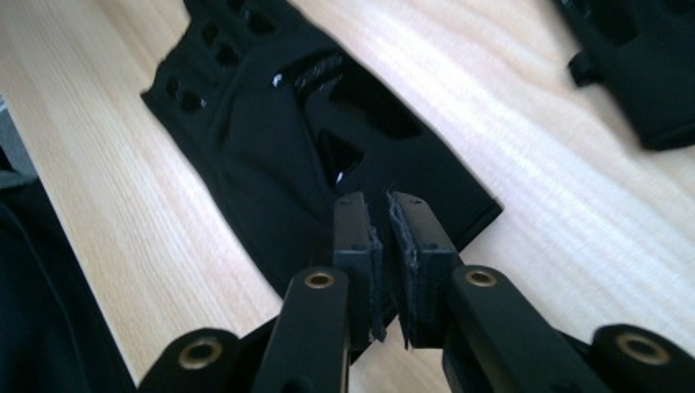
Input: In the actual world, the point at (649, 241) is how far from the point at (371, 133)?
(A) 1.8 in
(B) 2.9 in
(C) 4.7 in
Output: C
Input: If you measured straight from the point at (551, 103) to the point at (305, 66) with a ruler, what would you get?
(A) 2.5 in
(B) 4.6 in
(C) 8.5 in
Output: B
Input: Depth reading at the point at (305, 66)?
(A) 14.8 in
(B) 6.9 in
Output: B
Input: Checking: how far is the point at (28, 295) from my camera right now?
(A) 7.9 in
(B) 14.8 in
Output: A
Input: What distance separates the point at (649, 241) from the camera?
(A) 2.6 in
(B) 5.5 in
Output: B
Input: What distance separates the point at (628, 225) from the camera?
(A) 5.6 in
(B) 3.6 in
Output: A
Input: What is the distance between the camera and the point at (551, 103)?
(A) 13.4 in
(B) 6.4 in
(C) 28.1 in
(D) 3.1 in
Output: B
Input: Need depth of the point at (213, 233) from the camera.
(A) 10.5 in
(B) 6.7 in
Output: B
